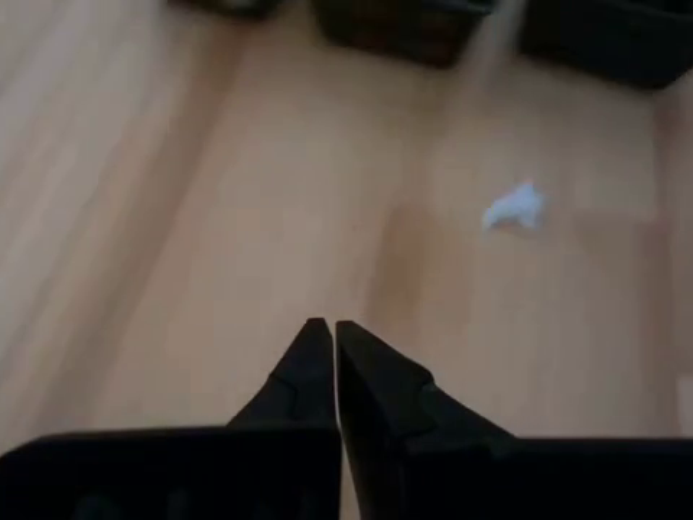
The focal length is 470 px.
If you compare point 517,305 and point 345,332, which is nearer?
point 345,332

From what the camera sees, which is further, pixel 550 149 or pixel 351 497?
pixel 550 149

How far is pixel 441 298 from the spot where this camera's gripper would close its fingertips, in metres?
0.13

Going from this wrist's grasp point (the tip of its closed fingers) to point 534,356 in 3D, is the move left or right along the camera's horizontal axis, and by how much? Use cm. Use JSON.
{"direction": "right", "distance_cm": 8.4}

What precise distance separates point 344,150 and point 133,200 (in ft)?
0.39

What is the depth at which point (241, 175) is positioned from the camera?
256 millimetres

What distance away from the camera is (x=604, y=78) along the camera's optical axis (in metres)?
0.29

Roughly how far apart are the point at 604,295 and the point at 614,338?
0.83 inches

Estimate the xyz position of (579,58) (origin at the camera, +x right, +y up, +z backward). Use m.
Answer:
(0.132, 0.115, -0.276)

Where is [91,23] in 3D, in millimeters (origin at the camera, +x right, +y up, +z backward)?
(-174, 161, -305)

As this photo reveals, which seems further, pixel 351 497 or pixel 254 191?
pixel 254 191

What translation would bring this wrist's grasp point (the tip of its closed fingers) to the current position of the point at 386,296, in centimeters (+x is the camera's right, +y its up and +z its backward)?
(1.7, 0.2, -11.8)

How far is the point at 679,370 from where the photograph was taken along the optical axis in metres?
0.22

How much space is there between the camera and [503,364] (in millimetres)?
216

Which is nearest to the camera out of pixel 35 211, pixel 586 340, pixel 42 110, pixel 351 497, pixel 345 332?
pixel 345 332

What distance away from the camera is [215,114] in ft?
0.90

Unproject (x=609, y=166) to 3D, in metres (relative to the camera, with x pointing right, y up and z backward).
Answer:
(0.141, 0.050, -0.263)

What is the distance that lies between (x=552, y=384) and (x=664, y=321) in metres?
0.06

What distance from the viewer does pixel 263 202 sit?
0.815 feet

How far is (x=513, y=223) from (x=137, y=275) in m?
0.19

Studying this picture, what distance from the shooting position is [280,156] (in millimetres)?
261

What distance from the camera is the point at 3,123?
26.8 centimetres

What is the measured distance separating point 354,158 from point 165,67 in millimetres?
139

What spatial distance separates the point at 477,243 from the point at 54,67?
28.4cm

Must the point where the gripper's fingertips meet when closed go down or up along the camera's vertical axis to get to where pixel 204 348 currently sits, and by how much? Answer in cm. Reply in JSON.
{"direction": "down", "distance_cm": 2.1}

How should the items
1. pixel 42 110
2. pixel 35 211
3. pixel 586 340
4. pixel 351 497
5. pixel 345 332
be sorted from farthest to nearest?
pixel 42 110 → pixel 35 211 → pixel 586 340 → pixel 351 497 → pixel 345 332

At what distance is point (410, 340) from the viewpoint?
219mm
